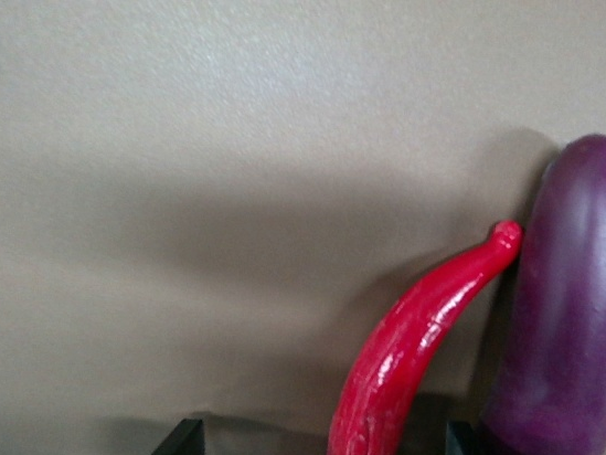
Q: If only the eggplant at (575,319) can be moved, which way, left or right, should it go in the camera image to line up with the gripper?
A: left
Q: If the camera image were flipped horizontally, on which side of the eggplant at (575,319) would the chili at (405,366) appear, left or right?
A: right
Q: If you kept only the pixel columns with index below width / 2, would the chili at (405,366) still be visible?
A: no
